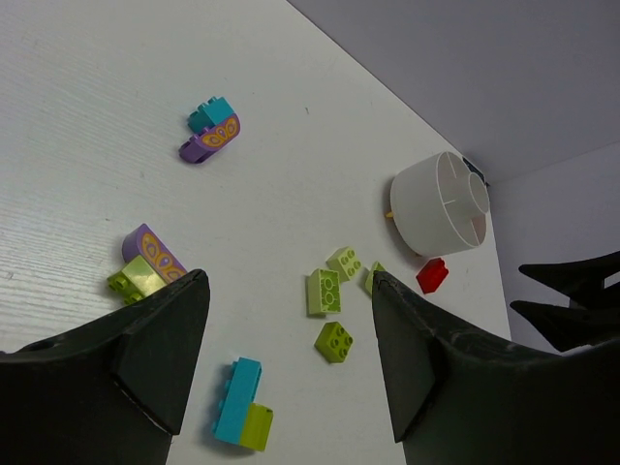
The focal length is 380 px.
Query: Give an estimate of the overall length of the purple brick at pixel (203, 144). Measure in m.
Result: Estimated 0.067 m.
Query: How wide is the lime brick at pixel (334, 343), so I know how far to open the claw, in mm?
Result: I'd estimate 37 mm.
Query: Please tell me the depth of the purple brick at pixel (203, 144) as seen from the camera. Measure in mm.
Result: It's roughly 344 mm from the lens.
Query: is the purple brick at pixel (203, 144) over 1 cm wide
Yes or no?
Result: Yes.
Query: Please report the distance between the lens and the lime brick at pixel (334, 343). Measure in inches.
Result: About 15.9 in.
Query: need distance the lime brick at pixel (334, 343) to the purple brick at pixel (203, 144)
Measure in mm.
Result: That's roughly 239 mm.
